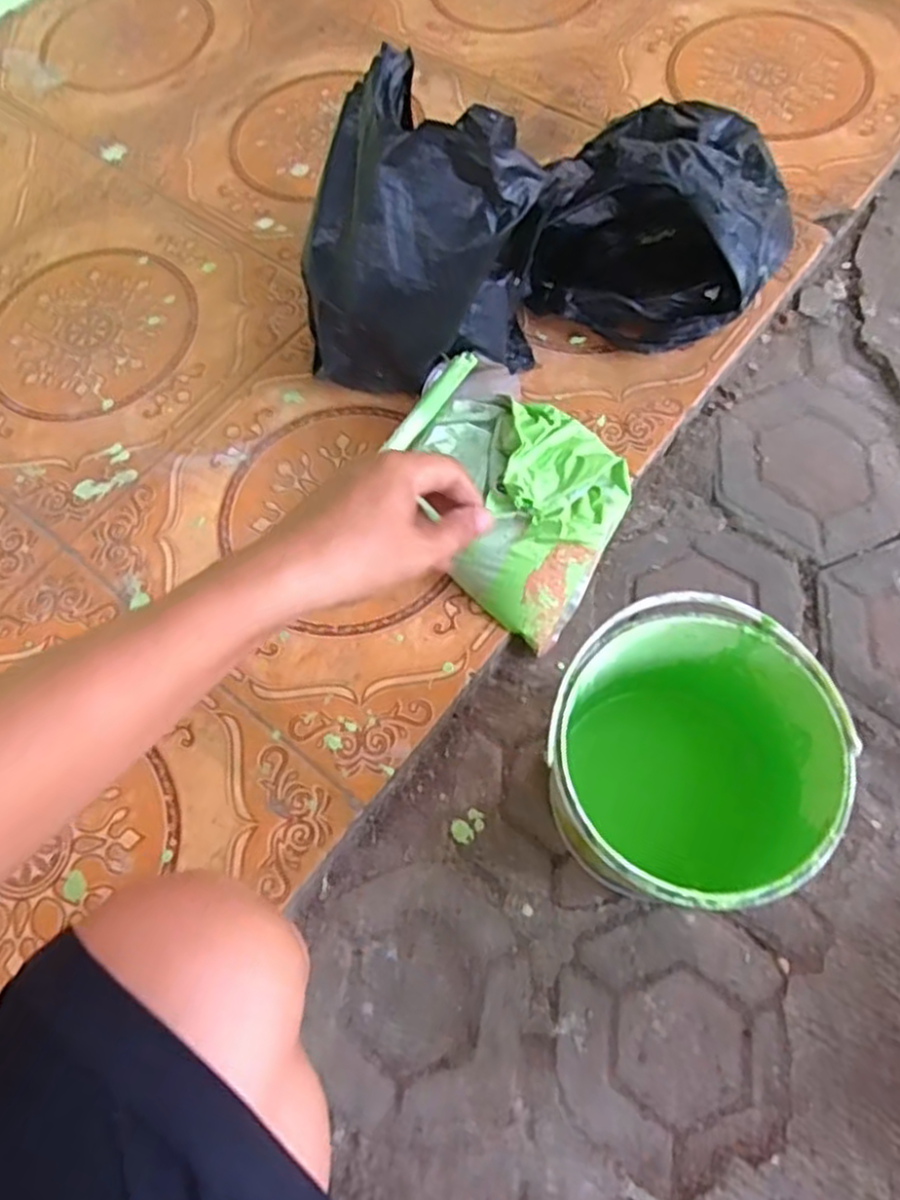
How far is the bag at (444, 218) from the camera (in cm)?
68.7
